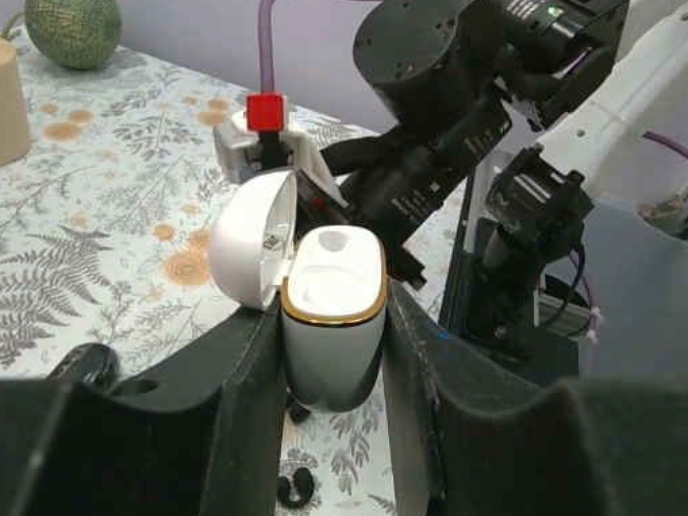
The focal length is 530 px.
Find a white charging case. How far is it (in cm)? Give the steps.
Position in the image: (329, 277)
Opposite edges: (243, 184), (376, 376)
Size in the image = √((376 - 243)² + (376 - 184)²) = 234 px
Real size ≈ 5.2 cm
Depth = focal length × real size / size in the image = 530 × 5.2 / 234 = 11.8 cm
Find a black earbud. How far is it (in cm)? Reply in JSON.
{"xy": [304, 484], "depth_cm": 35.3}
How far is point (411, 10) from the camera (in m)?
0.269
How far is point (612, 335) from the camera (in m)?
0.548
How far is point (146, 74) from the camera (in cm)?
76.3
